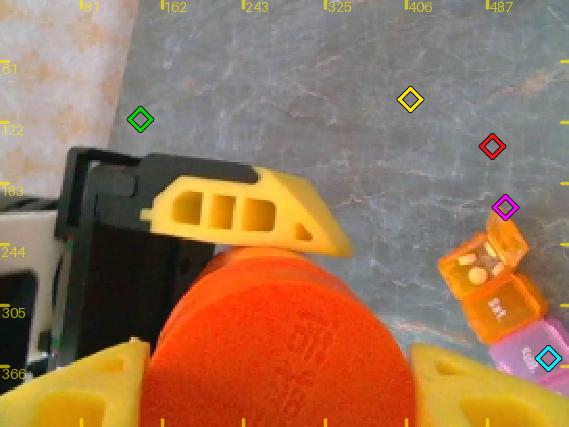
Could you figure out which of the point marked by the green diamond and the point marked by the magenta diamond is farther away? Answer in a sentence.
The point marked by the green diamond is further away.
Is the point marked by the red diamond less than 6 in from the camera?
No
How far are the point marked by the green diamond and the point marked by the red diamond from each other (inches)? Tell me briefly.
Roughly 18.4 in.
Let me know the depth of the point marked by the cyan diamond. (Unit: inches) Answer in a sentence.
I'd estimate 10.1 in.
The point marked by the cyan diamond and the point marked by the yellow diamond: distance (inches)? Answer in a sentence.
The distance is about 7.4 in.
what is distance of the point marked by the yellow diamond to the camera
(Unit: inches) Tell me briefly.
13.5 in from the camera.
